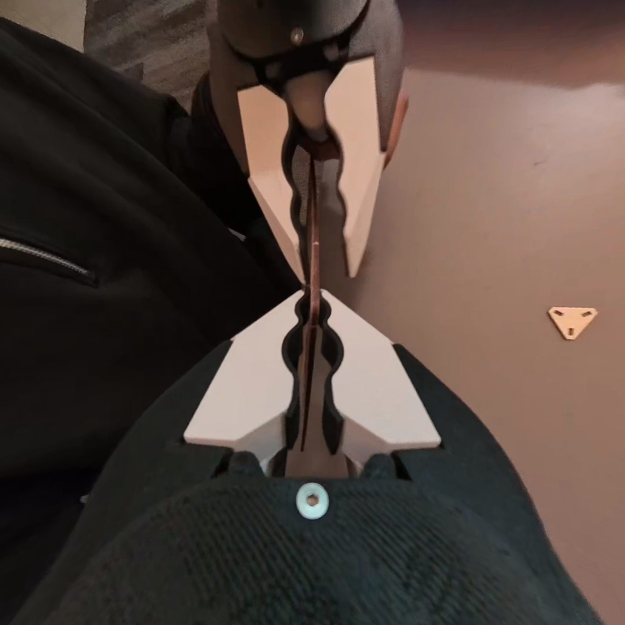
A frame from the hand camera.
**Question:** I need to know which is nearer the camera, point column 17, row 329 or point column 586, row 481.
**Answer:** Point column 17, row 329.

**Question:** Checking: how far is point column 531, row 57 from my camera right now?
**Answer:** 23.6 cm.

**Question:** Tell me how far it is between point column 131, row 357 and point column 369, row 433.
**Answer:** 23.5 cm.

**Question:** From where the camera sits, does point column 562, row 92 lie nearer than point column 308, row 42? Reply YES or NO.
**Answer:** NO.

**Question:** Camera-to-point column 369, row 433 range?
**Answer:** 6.5 cm.

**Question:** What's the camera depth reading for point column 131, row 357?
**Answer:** 23.0 cm.

